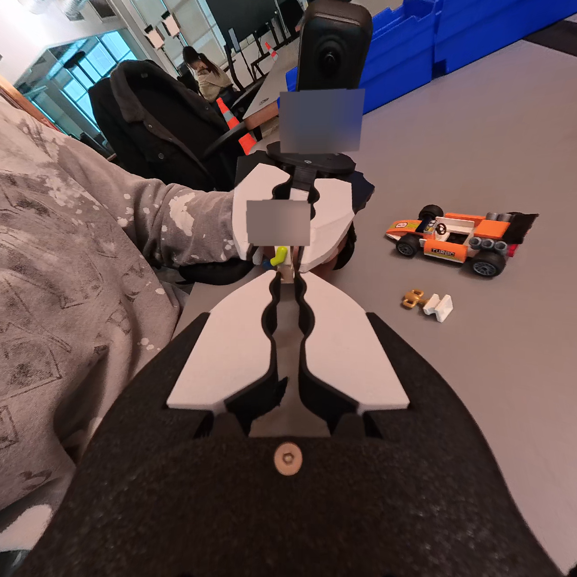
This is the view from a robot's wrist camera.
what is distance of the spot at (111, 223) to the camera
Around 31.0 cm
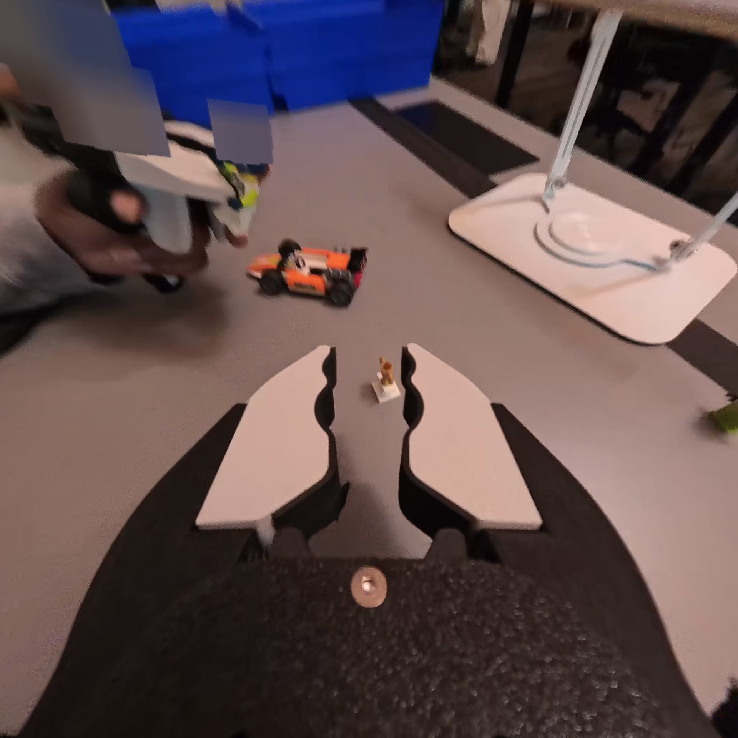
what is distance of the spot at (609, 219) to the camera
Around 31.6 cm
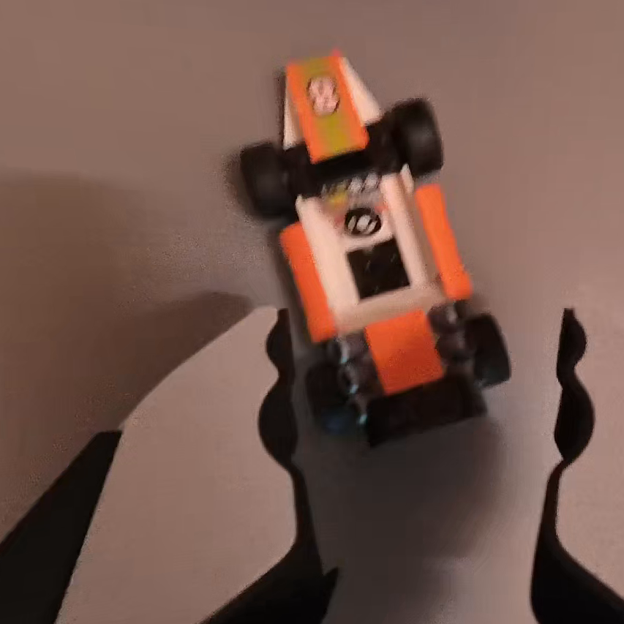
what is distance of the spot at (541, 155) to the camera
Around 17.4 cm
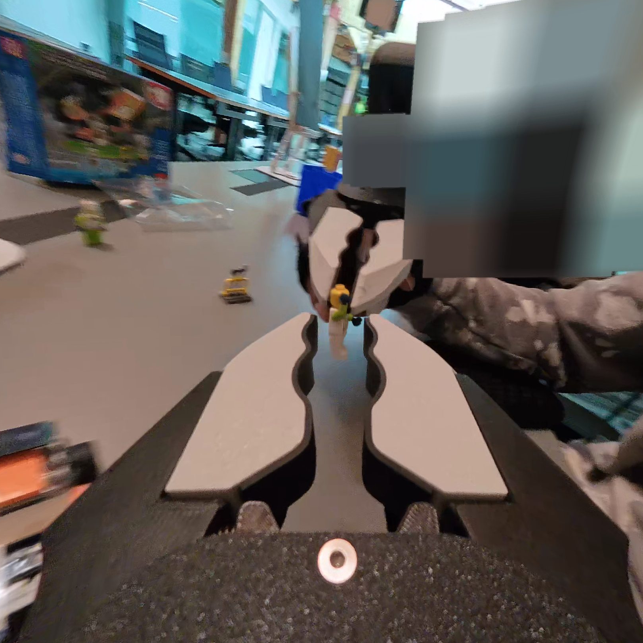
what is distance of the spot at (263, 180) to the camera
Around 99.4 cm
